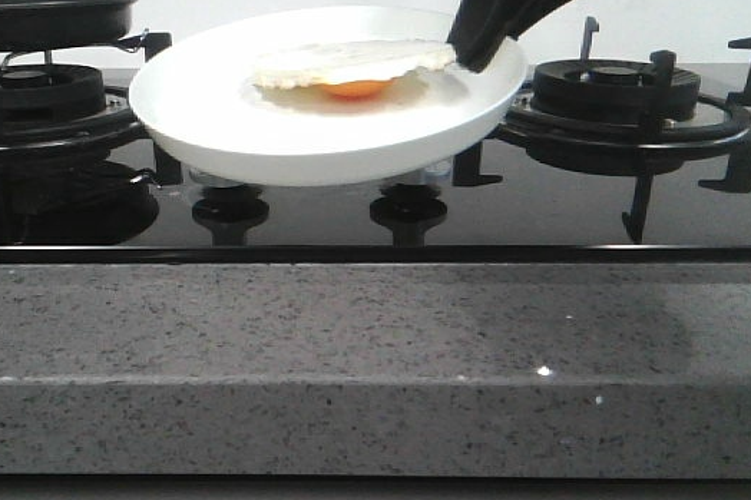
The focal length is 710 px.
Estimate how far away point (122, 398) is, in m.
0.234
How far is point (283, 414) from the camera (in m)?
0.236
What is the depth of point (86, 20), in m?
0.466
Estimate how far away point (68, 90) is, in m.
0.492
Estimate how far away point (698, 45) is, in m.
0.767
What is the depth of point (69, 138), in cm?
46.5
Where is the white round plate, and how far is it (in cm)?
(194, 85), 37.8 cm
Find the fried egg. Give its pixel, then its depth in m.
(347, 69), 0.303 m
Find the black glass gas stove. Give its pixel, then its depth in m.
(5, 158), 0.449 m
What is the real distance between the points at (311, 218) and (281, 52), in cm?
45.1
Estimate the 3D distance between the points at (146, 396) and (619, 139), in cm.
35.0
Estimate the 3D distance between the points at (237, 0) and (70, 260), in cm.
53.1
